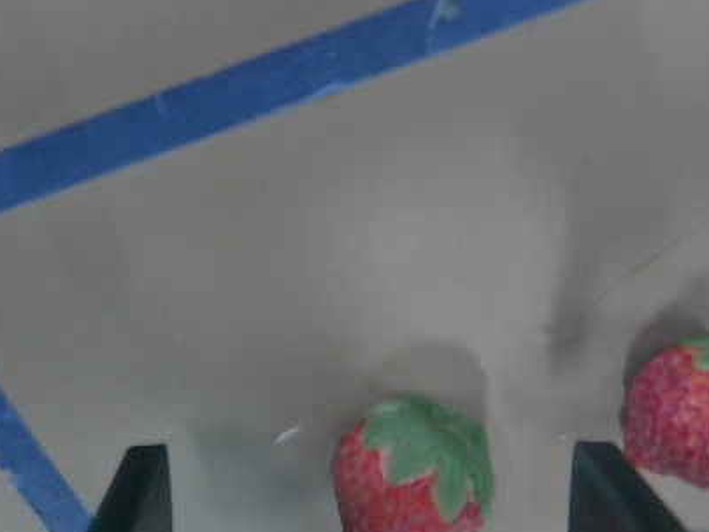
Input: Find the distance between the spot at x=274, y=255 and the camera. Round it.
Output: 14 cm
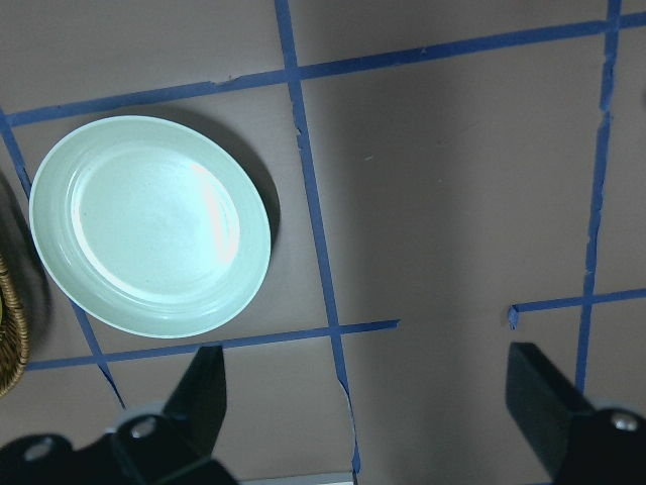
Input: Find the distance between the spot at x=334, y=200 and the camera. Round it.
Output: 40 cm
